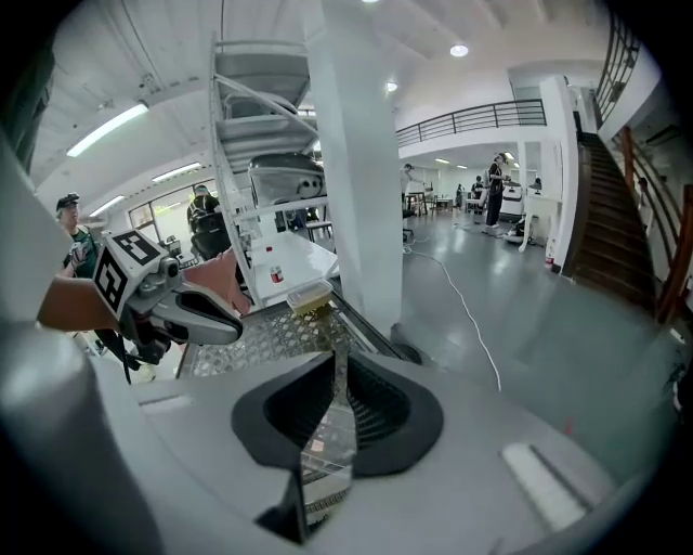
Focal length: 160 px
Question: please estimate depth for point (491,215)
[metres] Just the number.
Answer: 2.74

Question: Compared with point (436,262), is point (283,129) farther from the camera?
Answer: No.

Question: Let me check the distance from point (486,319) to point (387,296). [metres] Just the number.
Answer: 0.71

Question: I want to know how far point (200,229) is from the camera. [metres] Just the number.
Answer: 1.33

Question: Point (486,319) is how far from the camera? [metres] Just the number.
Answer: 0.82

